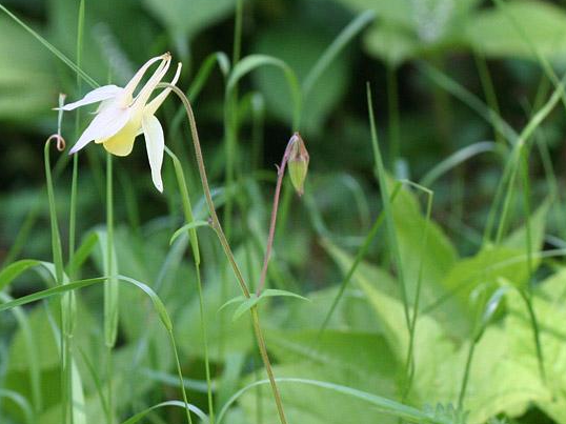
Roughly how long would you say the reddish stem located at (274, 218) is? Report lengths in inches. Return JSON.
Answer:
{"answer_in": 2}
In the actual world, the slender flower stem located at (236, 267) is how far from the white columbine flower located at (128, 116)? Report lengths in inches. Return JSON.
Answer:
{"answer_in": 2}
Determine the length of the white petal located at (155, 148). Report lengths in inches. Return JSON.
Answer:
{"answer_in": 1}
